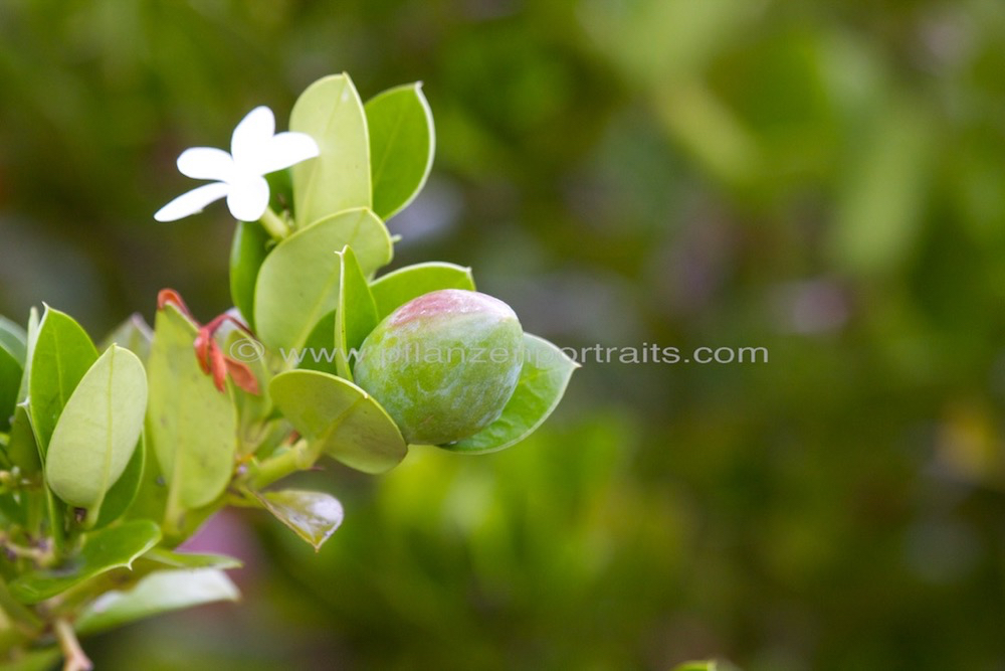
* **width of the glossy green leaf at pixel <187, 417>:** 2 cm.
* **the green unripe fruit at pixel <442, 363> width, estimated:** 3 cm.
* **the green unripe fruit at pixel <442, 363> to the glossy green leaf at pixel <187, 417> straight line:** 6 cm.
